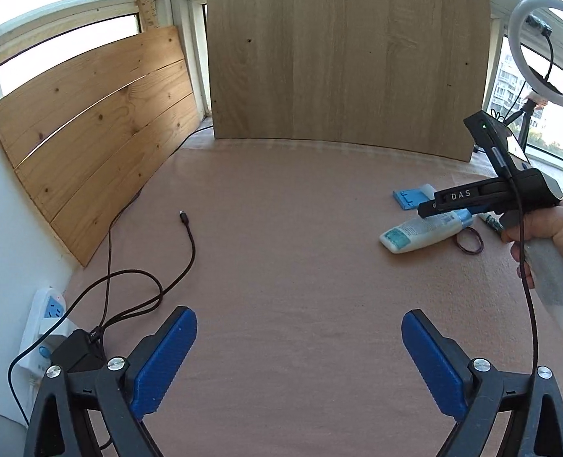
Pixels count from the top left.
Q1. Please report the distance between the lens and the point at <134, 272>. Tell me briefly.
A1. Somewhere near 29.9 centimetres.

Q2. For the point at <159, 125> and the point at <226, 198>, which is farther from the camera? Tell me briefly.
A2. I'd go with the point at <159, 125>.

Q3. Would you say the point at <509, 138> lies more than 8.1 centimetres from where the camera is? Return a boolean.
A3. true

